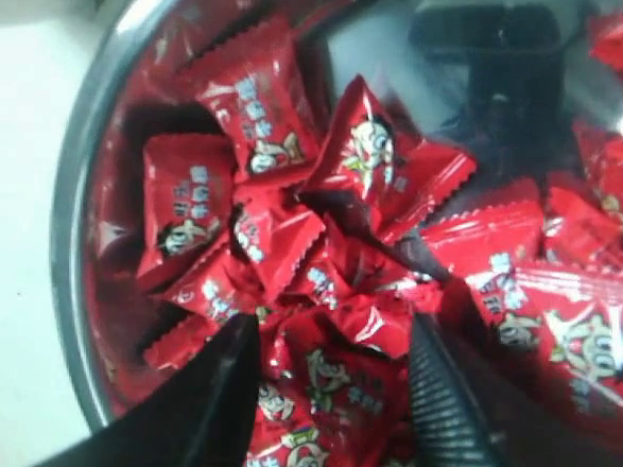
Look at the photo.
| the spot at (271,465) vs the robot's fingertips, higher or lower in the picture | lower |
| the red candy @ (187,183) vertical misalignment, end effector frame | up 3 cm |
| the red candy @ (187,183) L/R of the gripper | left |
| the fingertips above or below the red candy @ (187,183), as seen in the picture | below |
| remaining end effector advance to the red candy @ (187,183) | 2 cm |
